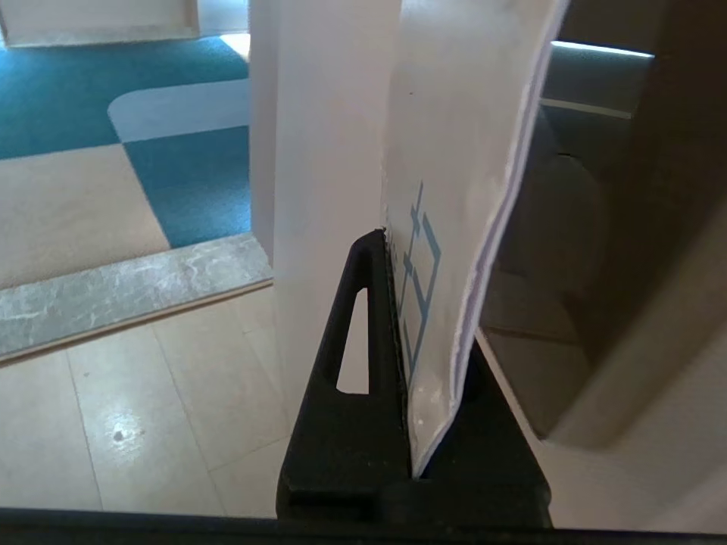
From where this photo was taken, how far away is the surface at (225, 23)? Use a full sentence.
The z-distance from the camera to the surface at (225, 23) is 285.1 centimetres.

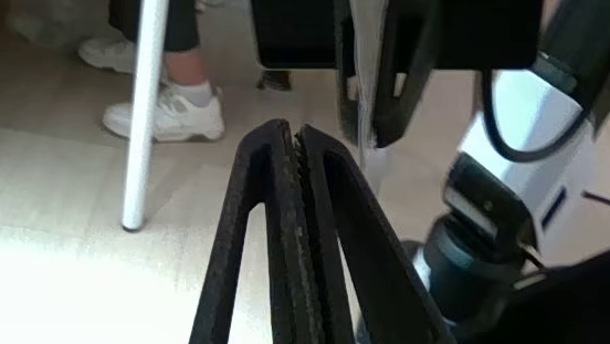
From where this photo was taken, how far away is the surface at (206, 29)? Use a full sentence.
The z-distance from the camera to the surface at (206, 29) is 214.5 centimetres.

